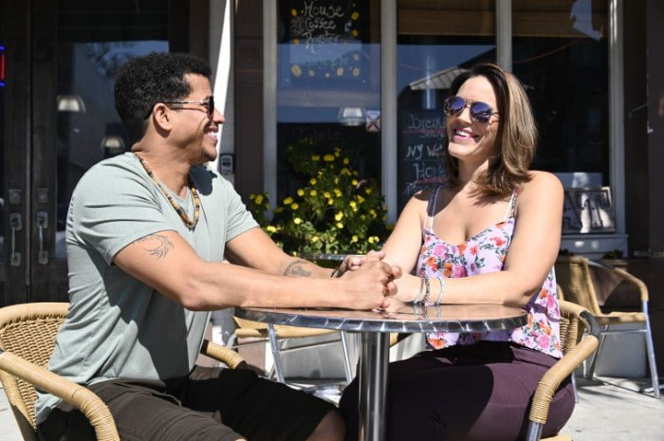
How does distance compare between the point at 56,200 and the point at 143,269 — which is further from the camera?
the point at 56,200

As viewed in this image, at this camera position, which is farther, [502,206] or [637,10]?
[637,10]

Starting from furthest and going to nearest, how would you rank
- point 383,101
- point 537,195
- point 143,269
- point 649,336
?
point 383,101 > point 649,336 > point 537,195 > point 143,269

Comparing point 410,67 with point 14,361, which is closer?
point 14,361

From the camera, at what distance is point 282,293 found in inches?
79.8

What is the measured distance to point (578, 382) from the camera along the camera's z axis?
17.4 feet

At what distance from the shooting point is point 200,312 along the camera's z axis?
2.31m

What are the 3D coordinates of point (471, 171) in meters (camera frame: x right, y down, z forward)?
(0.48, -0.17, 2.74)

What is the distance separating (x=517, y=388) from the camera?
2.16 metres

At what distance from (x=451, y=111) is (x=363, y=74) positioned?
331 cm

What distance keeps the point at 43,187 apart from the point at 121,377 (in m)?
3.79

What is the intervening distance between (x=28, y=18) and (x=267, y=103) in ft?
5.68

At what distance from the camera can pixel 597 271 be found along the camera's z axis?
5.39 meters

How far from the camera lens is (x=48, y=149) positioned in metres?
5.55

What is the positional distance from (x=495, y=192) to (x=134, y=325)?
1.22 metres

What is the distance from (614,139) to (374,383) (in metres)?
4.52

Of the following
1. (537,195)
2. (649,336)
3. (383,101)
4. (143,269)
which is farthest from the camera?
(383,101)

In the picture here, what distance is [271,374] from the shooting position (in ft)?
15.5

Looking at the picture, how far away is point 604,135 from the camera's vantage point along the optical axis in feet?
19.8

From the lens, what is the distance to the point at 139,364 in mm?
2090

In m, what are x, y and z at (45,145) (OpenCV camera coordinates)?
(-1.99, -0.52, 5.54)

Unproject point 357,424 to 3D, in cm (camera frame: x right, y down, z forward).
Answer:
(7, 56, 220)

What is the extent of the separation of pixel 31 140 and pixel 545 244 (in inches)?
166
